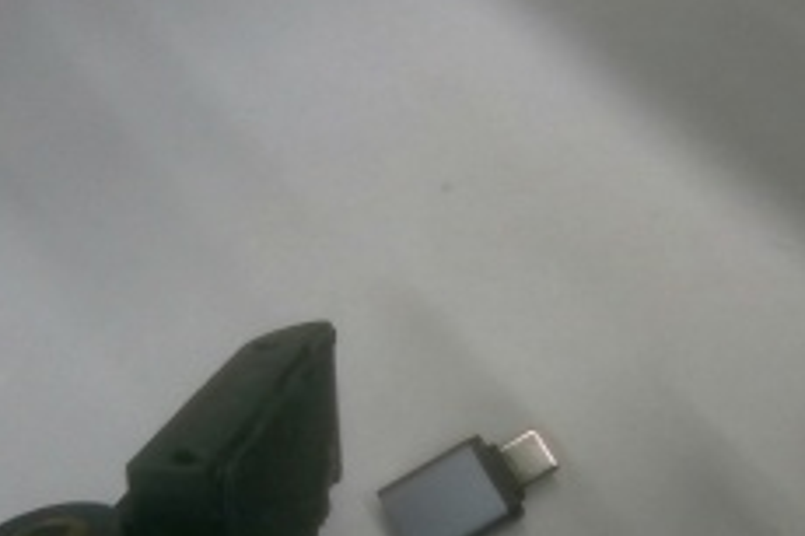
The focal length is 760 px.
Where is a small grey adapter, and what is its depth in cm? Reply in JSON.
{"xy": [456, 499], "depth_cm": 11.6}
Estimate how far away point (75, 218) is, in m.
0.143
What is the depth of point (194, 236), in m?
0.142
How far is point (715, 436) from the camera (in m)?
0.127
